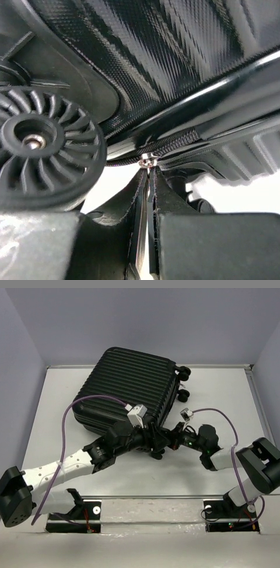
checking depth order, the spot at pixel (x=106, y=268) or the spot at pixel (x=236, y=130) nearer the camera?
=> The spot at pixel (x=106, y=268).
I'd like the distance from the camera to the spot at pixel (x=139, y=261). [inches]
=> 2.9 in.
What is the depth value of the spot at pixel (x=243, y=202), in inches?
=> 8.0 in.
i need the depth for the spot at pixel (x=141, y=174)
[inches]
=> 5.0 in.
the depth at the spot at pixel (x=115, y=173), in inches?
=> 13.0 in.
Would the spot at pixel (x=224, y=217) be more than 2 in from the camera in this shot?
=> Nope.
